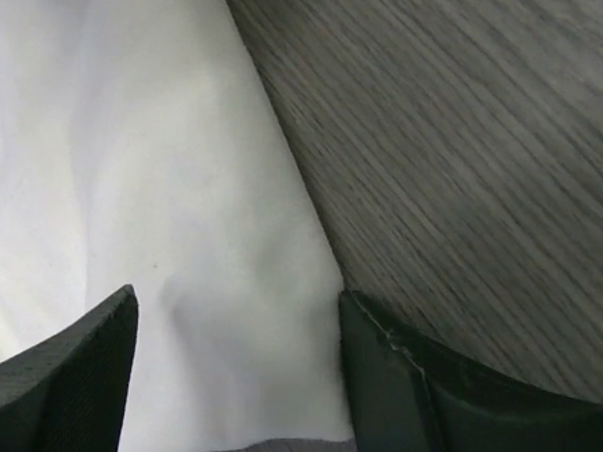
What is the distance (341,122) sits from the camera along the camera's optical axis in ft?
0.49

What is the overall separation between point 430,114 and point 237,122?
50 mm

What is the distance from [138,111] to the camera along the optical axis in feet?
0.50

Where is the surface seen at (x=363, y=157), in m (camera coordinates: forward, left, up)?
(0.147, -0.016, 0.018)

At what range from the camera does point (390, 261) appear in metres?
0.15

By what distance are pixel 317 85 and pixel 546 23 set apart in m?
0.06

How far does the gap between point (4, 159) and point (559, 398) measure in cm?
20.3

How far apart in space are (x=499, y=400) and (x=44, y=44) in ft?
0.60

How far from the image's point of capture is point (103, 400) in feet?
0.36

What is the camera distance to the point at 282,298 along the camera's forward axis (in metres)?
0.14

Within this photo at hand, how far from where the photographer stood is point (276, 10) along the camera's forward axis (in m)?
0.15

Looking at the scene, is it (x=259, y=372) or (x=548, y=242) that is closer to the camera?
(x=548, y=242)

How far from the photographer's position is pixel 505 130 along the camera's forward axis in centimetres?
12.9

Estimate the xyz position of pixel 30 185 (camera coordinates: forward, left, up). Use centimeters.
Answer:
(19.4, 10.2, 1.6)

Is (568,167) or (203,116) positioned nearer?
(568,167)

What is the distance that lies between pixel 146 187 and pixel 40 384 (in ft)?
0.26

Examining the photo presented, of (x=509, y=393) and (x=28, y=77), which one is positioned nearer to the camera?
(x=509, y=393)

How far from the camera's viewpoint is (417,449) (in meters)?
0.09

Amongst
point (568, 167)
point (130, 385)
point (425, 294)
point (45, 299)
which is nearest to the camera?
point (568, 167)

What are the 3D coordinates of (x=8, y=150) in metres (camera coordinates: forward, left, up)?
(0.199, 0.113, 0.029)

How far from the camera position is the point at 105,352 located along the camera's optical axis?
0.11 metres

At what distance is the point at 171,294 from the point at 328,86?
7.4 centimetres

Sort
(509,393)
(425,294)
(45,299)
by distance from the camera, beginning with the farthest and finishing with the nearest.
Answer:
1. (45,299)
2. (425,294)
3. (509,393)
